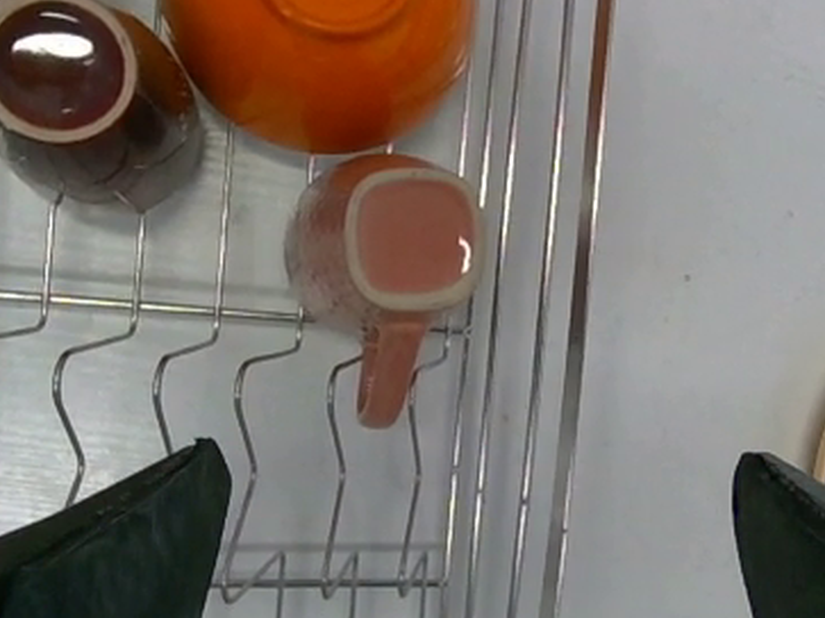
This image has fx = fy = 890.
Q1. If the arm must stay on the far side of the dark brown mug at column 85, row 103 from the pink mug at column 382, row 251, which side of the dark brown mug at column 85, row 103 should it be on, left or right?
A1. Left

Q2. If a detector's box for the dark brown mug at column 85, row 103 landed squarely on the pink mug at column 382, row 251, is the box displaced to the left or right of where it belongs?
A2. Right

